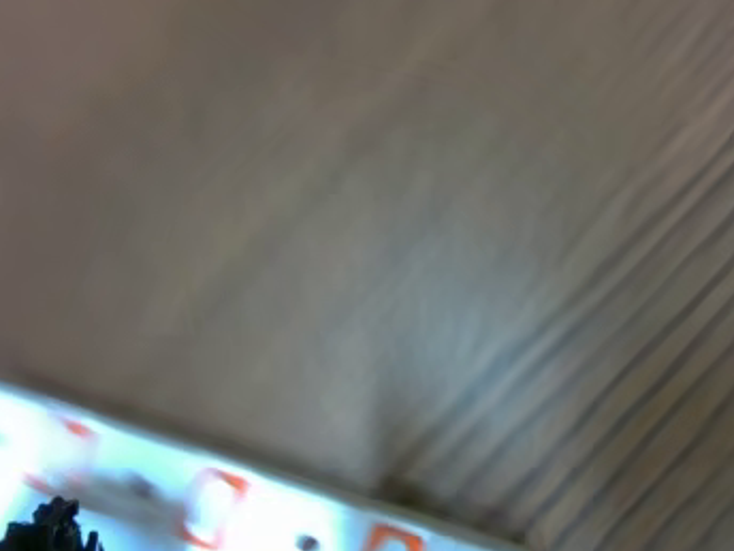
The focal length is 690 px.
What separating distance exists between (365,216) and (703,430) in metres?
0.124

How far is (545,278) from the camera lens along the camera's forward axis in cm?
21.1

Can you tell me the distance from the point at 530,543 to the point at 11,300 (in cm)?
19.7

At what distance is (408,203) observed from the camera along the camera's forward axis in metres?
0.227

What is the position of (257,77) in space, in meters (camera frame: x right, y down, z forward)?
(-0.037, -0.068, 0.249)

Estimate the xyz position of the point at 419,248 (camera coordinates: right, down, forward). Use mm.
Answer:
(17, -8, 223)

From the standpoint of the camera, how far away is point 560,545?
0.197 meters

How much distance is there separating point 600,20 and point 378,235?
10.0 cm

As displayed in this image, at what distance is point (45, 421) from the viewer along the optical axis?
8.83 inches

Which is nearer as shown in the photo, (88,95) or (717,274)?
(717,274)

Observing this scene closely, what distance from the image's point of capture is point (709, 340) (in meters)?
0.194

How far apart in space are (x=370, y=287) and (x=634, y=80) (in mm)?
107

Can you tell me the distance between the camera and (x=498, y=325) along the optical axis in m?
0.212

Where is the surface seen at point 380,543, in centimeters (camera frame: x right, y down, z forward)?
(0.4, 7.5, 19.1)

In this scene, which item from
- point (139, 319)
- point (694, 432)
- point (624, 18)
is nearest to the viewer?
point (694, 432)

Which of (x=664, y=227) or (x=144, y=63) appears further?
(x=144, y=63)

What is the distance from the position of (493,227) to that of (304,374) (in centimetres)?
7.7

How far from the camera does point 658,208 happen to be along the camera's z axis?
0.205m

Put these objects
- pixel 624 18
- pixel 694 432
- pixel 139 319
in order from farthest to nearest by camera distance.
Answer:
pixel 139 319
pixel 624 18
pixel 694 432

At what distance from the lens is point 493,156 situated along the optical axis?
22.1 cm

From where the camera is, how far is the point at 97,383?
24.6 centimetres

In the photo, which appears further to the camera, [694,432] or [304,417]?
[304,417]

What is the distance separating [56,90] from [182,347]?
0.109m
